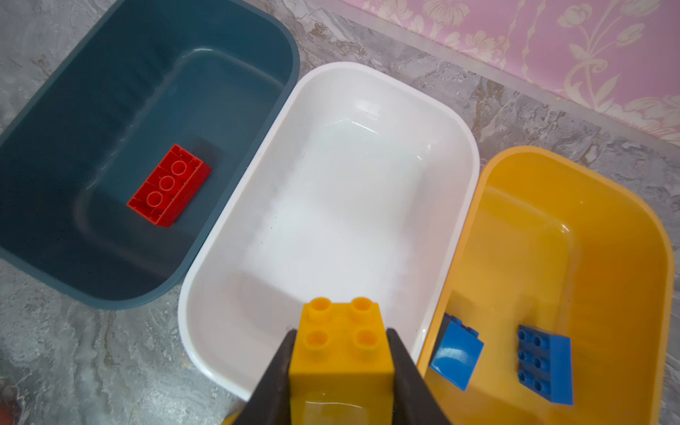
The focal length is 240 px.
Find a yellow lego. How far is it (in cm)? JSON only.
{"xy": [341, 372], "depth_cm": 7.0}
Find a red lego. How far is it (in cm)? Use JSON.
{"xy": [168, 189], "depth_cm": 21.1}
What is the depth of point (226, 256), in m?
0.193
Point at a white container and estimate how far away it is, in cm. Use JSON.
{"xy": [341, 220], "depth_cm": 23.9}
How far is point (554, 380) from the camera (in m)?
0.192
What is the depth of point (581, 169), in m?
0.197
